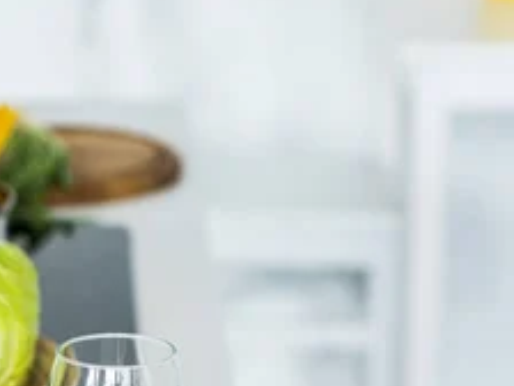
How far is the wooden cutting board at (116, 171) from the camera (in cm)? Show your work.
Edge pixels: (67, 166), (183, 163)
Actual span ~ 11.9 cm
Apparent span = sqrt((183 - 67)**2 + (166 - 163)**2) = 116 px
Focal length ~ 3160 px
Depth = focal length * actual span / apparent span = 3160 * 11.9 / 116 = 324.2 cm
